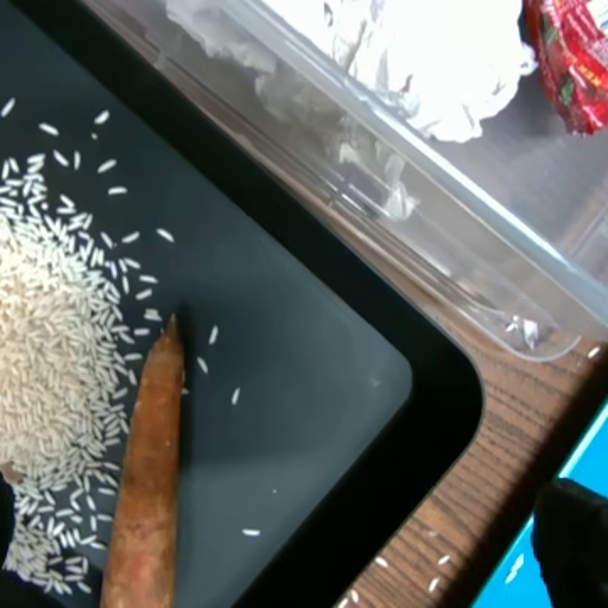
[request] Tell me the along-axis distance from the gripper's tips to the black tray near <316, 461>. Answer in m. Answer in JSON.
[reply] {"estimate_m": 0.105}
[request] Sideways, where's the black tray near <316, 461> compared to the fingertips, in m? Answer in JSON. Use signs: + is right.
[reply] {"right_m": 0.018}
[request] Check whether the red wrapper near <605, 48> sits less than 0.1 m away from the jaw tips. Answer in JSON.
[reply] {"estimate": false}
